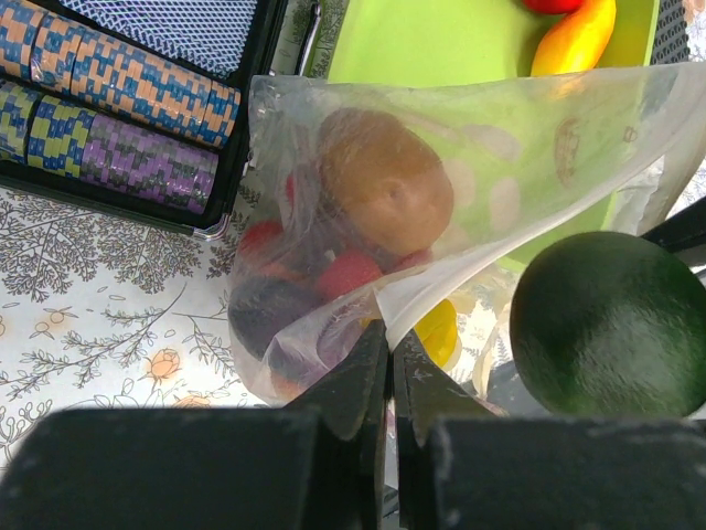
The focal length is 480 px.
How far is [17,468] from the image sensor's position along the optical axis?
34 millimetres

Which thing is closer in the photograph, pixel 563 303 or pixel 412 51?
pixel 563 303

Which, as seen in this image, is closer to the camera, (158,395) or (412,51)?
(158,395)

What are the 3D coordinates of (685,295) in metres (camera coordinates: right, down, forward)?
(0.095, 0.009, 0.127)

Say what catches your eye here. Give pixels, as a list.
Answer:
- orange-brown fruit (385,182)
- yellowish ball (438,329)

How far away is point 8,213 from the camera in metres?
0.29

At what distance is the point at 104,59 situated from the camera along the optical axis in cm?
26.6

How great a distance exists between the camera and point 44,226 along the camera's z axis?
0.30 m

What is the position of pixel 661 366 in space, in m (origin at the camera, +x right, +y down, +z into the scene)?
(0.084, 0.028, 0.122)

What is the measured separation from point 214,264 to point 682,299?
282 mm

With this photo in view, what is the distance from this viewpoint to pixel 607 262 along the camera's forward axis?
134 mm

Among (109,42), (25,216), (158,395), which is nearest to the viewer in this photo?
(109,42)

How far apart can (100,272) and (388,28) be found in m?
0.28

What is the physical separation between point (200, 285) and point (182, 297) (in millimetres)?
14

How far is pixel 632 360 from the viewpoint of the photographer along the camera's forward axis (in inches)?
4.84

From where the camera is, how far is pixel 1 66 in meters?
0.26

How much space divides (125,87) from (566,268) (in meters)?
0.25

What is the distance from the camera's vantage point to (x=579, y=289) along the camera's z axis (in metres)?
0.13
